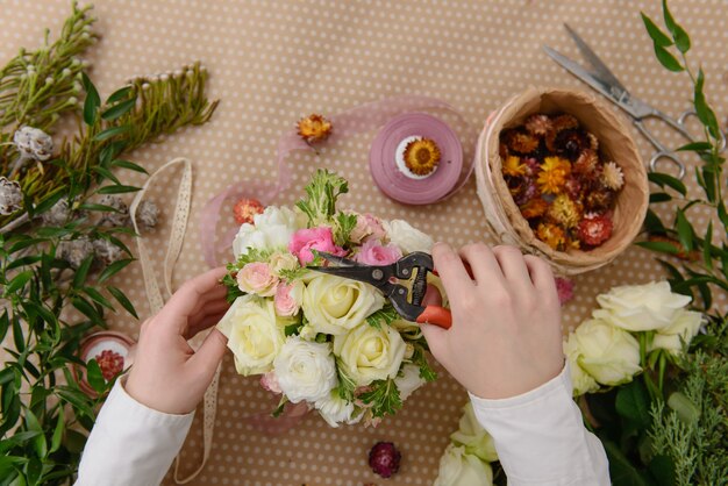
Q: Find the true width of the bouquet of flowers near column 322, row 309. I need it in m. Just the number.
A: 0.170
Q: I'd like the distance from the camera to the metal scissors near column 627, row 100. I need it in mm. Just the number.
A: 878
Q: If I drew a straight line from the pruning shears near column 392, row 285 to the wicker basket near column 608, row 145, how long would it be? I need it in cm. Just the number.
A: 32.1
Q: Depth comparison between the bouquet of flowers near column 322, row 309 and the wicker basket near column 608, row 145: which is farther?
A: wicker basket
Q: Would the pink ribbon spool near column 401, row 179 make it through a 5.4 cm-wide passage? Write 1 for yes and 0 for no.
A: 0
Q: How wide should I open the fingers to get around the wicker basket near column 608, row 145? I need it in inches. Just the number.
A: 6.2
